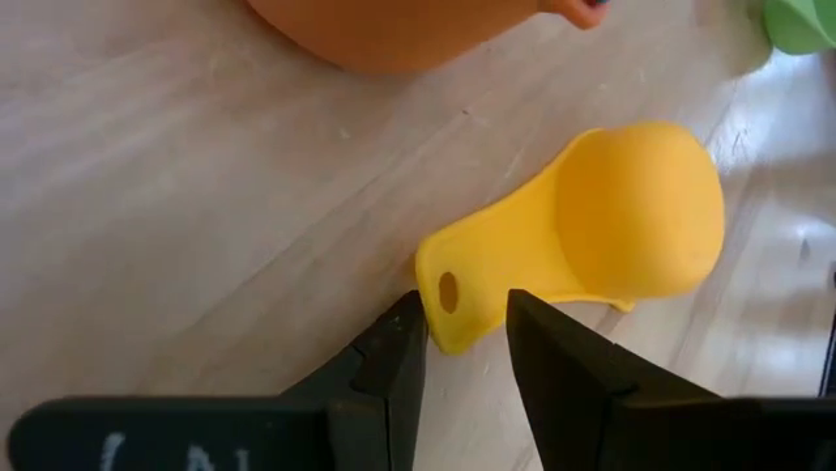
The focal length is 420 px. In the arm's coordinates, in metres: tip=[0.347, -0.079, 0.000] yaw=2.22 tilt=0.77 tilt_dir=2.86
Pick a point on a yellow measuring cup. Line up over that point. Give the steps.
Yellow measuring cup: pixel (602, 234)
Where the gripper would land: (454, 313)
Gap right in the image: about 0.048 m
Gap up in the image: about 0.022 m
Image right, in the arm's axes = (cos(yaw), sin(yaw)) = (cos(2.22), sin(2.22)) = (-0.605, 0.797)
Image up, in the arm's axes = (-sin(yaw), cos(yaw)) = (-0.797, -0.605)
Move = gap right * image right + gap up * image up = 0.048 * (-0.605, 0.797) + 0.022 * (-0.797, -0.605) = (-0.047, 0.025) m
Goal = tip + move = (0.347, -0.079) + (-0.047, 0.025) = (0.300, -0.054) m
Length of the move = sqrt((-0.047)^2 + 0.025^2) = 0.053 m
Lined up before the move (within 0.02 m)? 0.053 >= 0.02, so no
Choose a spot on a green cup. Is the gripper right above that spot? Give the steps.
Green cup: pixel (811, 21)
Where the gripper would land: (454, 313)
Gap right in the image: about 0.292 m
Gap up in the image: about 0.176 m
Image right, in the arm's axes = (cos(yaw), sin(yaw)) = (cos(2.22), sin(2.22)) = (-0.605, 0.797)
Image up, in the arm's axes = (-sin(yaw), cos(yaw)) = (-0.797, -0.605)
Move = gap right * image right + gap up * image up = 0.292 * (-0.605, 0.797) + 0.176 * (-0.797, -0.605) = (-0.317, 0.126) m
Goal = tip + move = (0.347, -0.079) + (-0.317, 0.126) = (0.030, 0.047) m
Length of the move = sqrt((-0.317)^2 + 0.126^2) = 0.341 m
Lined up (within 0.02 m)? 0.341 >= 0.02, so no
